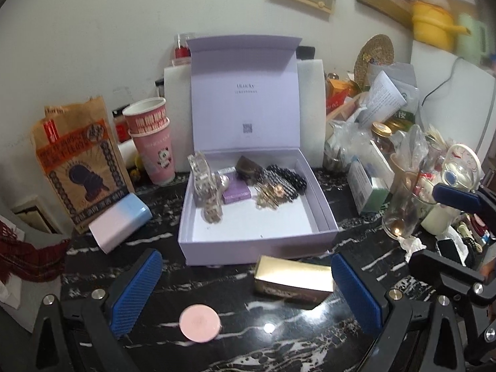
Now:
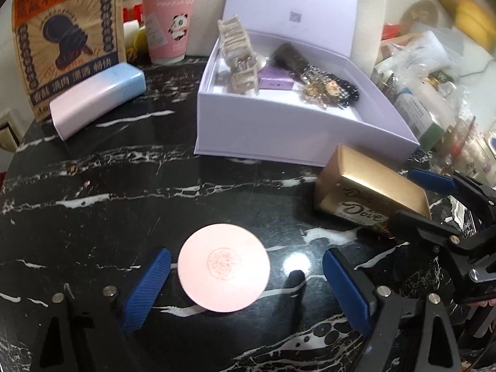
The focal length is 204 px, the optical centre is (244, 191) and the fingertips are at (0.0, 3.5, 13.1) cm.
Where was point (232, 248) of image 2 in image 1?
[202, 315]
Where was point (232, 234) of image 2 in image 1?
[202, 309]
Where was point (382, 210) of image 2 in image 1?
[290, 291]
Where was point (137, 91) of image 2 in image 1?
[147, 219]
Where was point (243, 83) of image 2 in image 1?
[210, 210]
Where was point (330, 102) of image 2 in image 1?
[280, 200]
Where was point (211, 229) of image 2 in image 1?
[193, 307]
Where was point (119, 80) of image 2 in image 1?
[134, 214]
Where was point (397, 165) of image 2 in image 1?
[325, 248]
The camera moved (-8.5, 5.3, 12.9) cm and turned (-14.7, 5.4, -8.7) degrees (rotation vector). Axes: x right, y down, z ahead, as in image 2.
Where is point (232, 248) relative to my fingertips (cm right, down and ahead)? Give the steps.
Same point in image 1: (202, 315)
Lens distortion: too large to triangulate
Depth by eye ≈ 10.9 cm
Right of the camera ≈ -0.7 cm
Down from the camera ≈ 3.2 cm
From the fingertips = (right, down, depth) - fingertips = (-0.7, 3.2, 10.9) - (0.0, 3.5, 13.1) = (-0.7, -0.3, -2.2) cm
Between the fingers? yes
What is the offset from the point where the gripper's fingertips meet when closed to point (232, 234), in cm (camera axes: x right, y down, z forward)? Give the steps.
Same point in image 1: (202, 309)
Lens distortion: too large to triangulate
Depth by eye ≈ 11.4 cm
Right of the camera = (x - centre x) × depth / focal length = (232 - 244) × 11.4 / 204 = -0.7 cm
Down from the camera = (y - centre y) × depth / focal length = (234 - 191) × 11.4 / 204 = 2.4 cm
From the fingertips = (right, down, depth) - fingertips = (-0.7, 2.4, 11.4) - (0.0, 3.5, 13.1) = (-0.7, -1.1, -1.7) cm
Between the fingers? maybe
